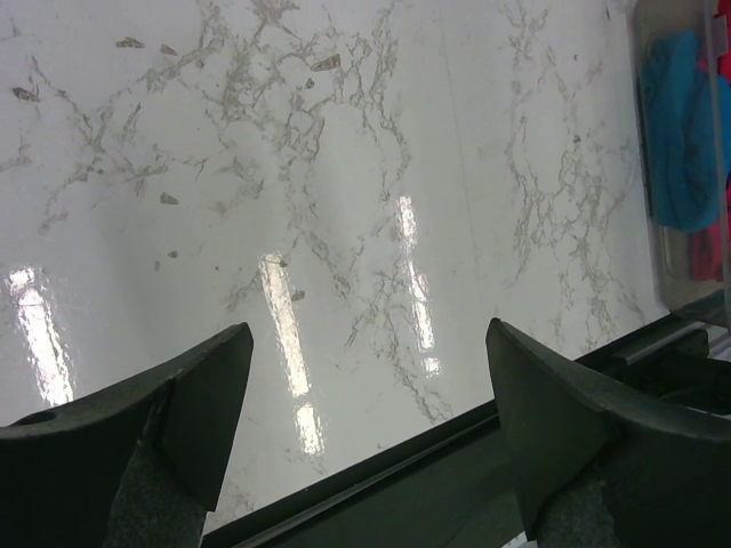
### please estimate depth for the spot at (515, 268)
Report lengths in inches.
Around 16.7 inches

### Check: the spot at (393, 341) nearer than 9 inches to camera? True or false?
False

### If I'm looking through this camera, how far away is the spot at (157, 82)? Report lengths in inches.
Around 10.5 inches

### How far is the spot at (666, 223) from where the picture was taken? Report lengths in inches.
Around 20.4 inches

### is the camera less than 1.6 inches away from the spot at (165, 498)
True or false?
False

